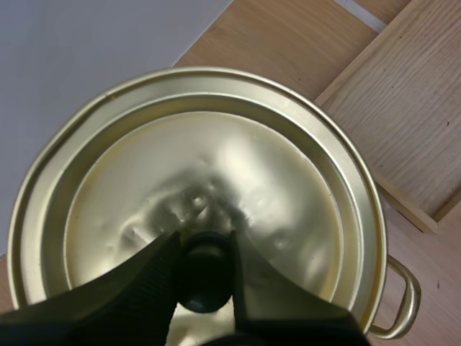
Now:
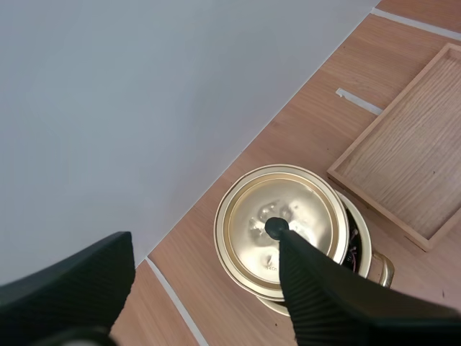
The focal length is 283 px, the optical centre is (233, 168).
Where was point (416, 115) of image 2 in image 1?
[433, 34]
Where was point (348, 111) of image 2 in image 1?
[333, 19]
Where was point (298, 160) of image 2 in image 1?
hidden
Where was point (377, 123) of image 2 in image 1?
[379, 43]
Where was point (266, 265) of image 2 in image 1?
hidden
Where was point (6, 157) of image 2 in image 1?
out of view
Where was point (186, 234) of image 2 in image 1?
hidden
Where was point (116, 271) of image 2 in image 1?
on the gripper
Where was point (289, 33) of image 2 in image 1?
out of view
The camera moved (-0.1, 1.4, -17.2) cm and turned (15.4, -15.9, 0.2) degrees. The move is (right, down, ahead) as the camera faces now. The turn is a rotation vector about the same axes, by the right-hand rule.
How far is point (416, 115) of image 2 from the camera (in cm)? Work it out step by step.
Match in image 1: (433, 34)
Lens distortion: small
Corrected for the turn = (433, 34) rotated by (-15.4, 15.9, -0.2) degrees = (551, 94)
Disparity in x = 551 - 416 = 135 px
Pixels from centre = 551 - 233 = 318 px
Depth = (focal length * move right - pixels from centre * move ahead) / disparity = (283 * (-0.1) - 318 * (-17.2)) / 135 = (-28.3 - (-5469.6)) / 135 = 5441.3 / 135 = 40.3 cm
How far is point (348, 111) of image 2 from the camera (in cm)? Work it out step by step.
Match in image 1: (333, 19)
Lens distortion: small
Corrected for the turn = (333, 19) rotated by (-15.4, 15.9, -0.2) degrees = (417, 92)
Disparity in x = 417 - 348 = 69 px
Pixels from centre = 417 - 233 = 184 px
Depth = (focal length * move right - pixels from centre * move ahead) / disparity = (283 * (-0.1) - 184 * (-17.2)) / 69 = (-28.3 - (-3164.8)) / 69 = 3136.5 / 69 = 45.5 cm
